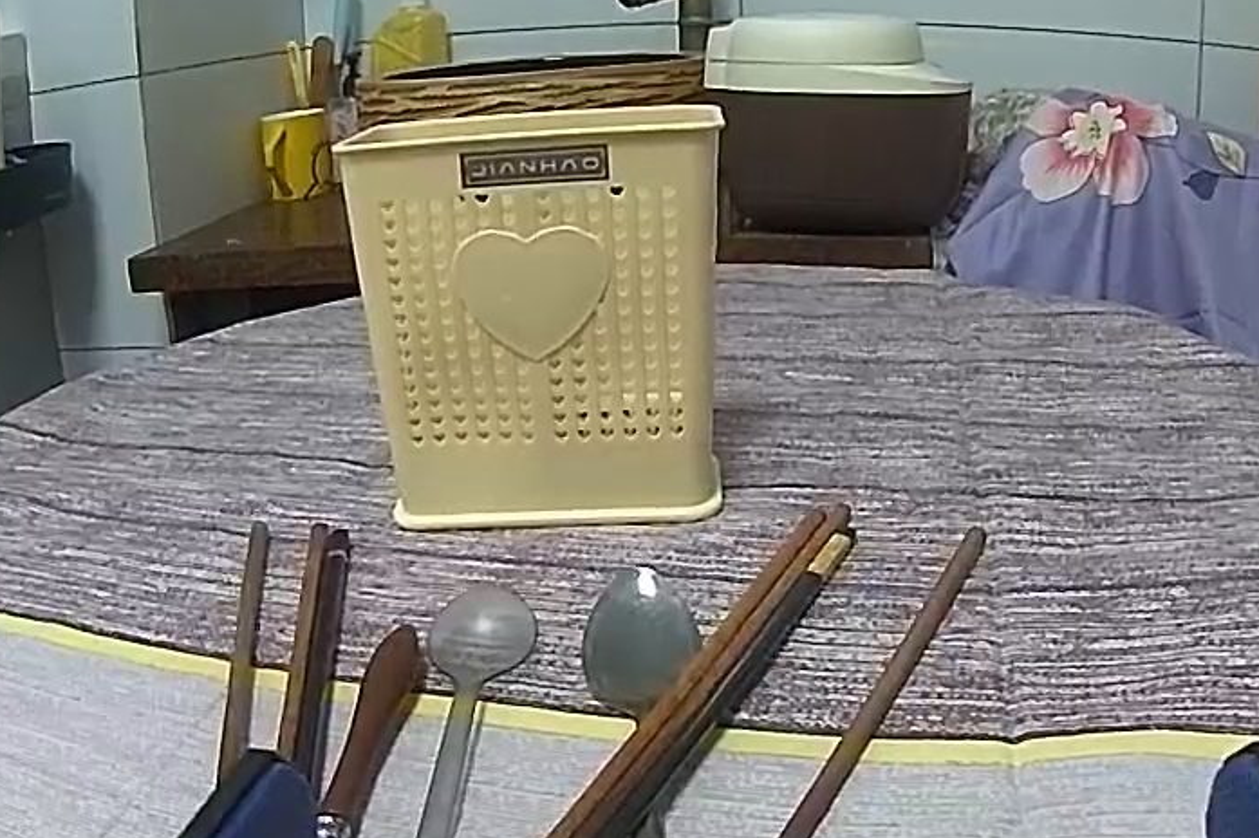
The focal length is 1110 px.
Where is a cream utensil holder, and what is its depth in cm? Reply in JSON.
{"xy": [542, 336], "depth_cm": 40.8}
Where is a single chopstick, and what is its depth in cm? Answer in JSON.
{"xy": [820, 790], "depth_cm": 28.9}
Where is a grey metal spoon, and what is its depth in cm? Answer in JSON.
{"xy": [636, 689], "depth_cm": 32.4}
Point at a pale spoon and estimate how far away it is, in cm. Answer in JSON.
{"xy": [452, 790], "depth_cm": 28.7}
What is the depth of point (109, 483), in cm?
47.3
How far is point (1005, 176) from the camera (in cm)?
95.1
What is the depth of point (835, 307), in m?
0.717
